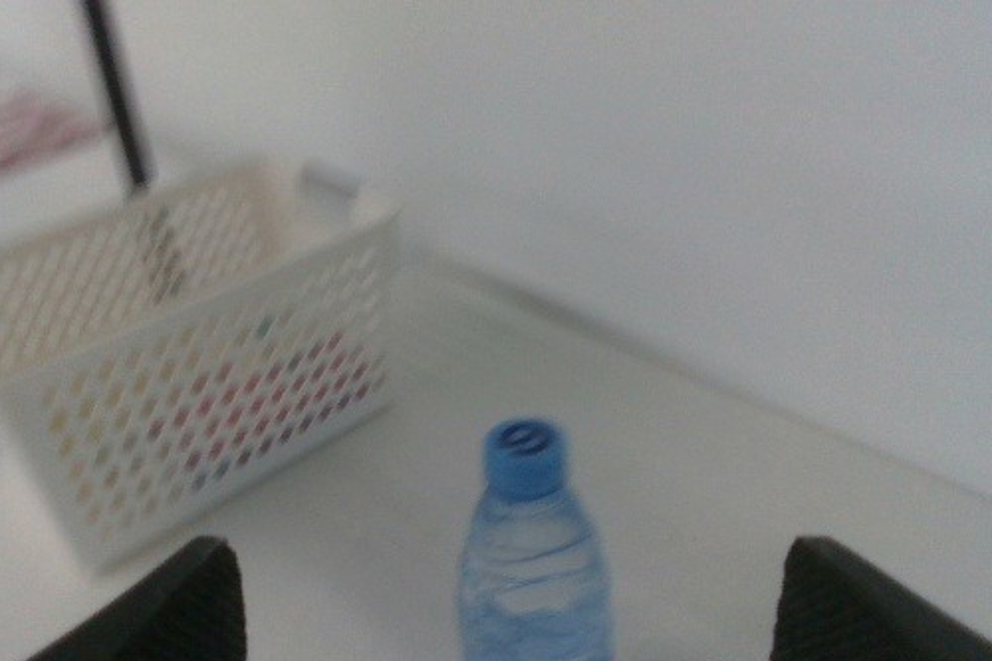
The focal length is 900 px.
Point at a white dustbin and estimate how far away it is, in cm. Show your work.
Pixel: (173, 340)
Edge pixels: (6, 430), (389, 204)
Apparent size = √((389 - 6)² + (430 - 204)²) = 445 px
Real size ≈ 26.4 cm
Distance from the camera = focal length × real size / apparent size = 900 × 26.4 / 445 = 53.4 cm
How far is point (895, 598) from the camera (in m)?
0.097
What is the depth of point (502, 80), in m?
0.670
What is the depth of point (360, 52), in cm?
78.6
